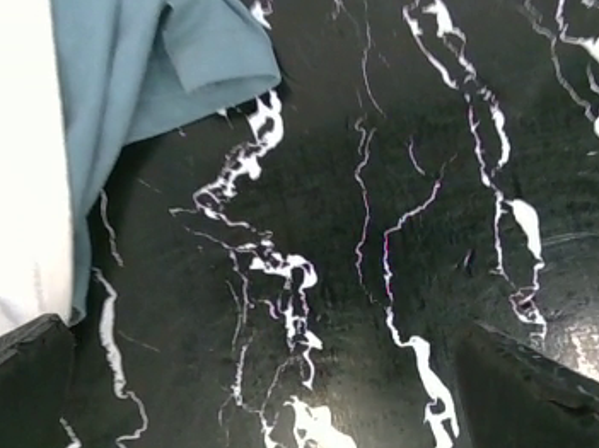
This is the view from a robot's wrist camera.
When you look at this picture and think about how far things are from the camera, which would you say is nearer, the spot at pixel (268, 43) or the spot at pixel (23, 363)?
(A) the spot at pixel (23, 363)
(B) the spot at pixel (268, 43)
Answer:
(A)
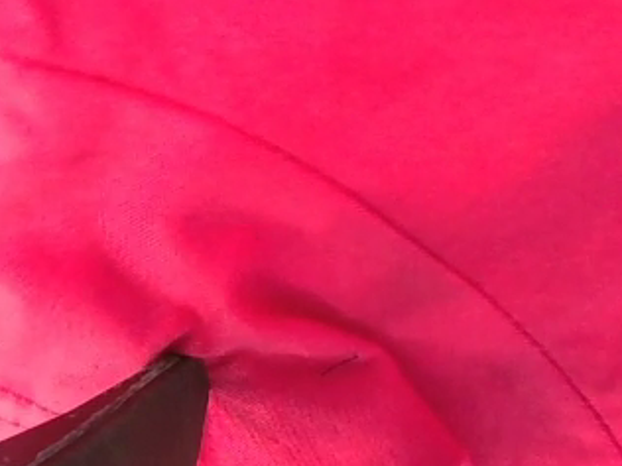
When you look at this picture and think about how far things are from the camera, which would you say is nearer, the spot at pixel (16, 146) or the spot at pixel (554, 386)?
(A) the spot at pixel (554, 386)
(B) the spot at pixel (16, 146)
Answer:
(B)
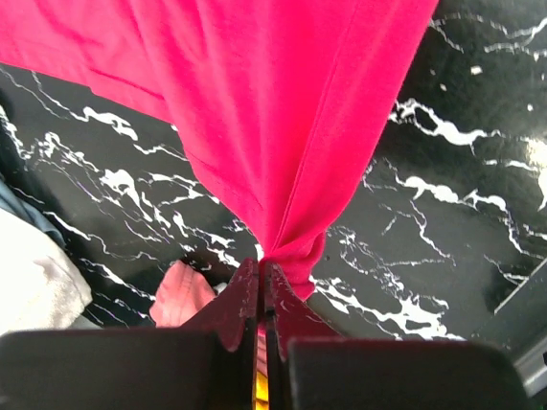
When you look at this picture and think about how far things are from the camera, which would you say is nearer, the spot at pixel (533, 287) or the spot at pixel (493, 63)?
(A) the spot at pixel (493, 63)
(B) the spot at pixel (533, 287)
Answer:
(A)
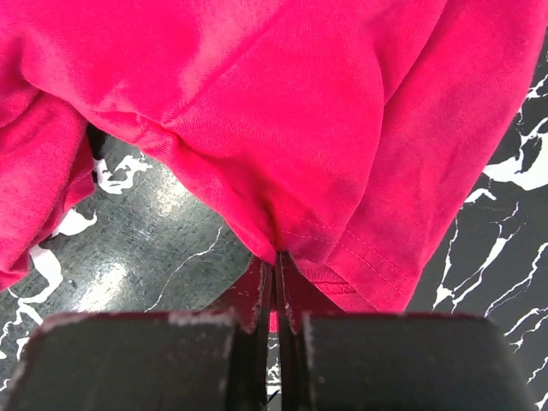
When you look at this picture and think about how far things are from the camera, which would you say is nearer, the spot at pixel (401, 167) or the spot at pixel (66, 122)?
(A) the spot at pixel (66, 122)
(B) the spot at pixel (401, 167)
Answer:
(A)
